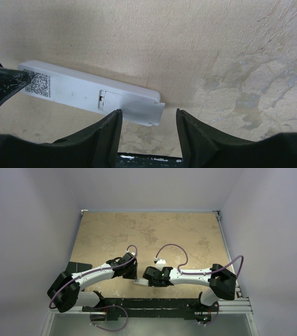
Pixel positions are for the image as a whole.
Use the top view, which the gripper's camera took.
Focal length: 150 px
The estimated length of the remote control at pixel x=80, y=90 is 13.9 centimeters.
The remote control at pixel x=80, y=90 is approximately 3.8 centimeters in width.
